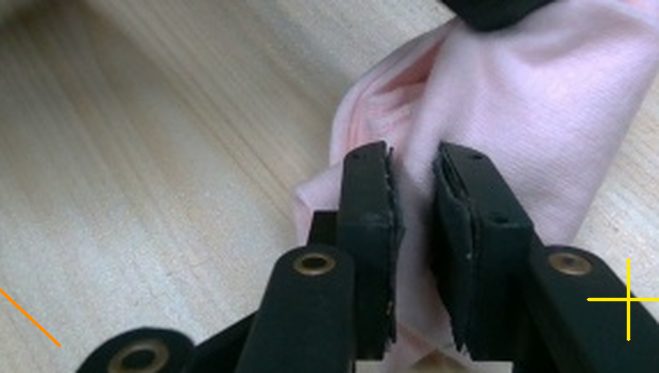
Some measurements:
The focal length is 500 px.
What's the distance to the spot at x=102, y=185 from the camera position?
0.138 m.
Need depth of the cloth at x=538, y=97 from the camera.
0.085 m.
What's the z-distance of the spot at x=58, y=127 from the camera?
0.145 m.
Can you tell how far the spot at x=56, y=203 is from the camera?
0.137 m.
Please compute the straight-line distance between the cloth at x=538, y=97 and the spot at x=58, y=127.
0.127 m.
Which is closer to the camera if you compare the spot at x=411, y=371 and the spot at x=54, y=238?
The spot at x=411, y=371.
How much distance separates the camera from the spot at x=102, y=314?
0.127 m.
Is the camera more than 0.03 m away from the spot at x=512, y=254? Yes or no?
Yes.
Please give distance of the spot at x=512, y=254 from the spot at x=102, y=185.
0.110 m.
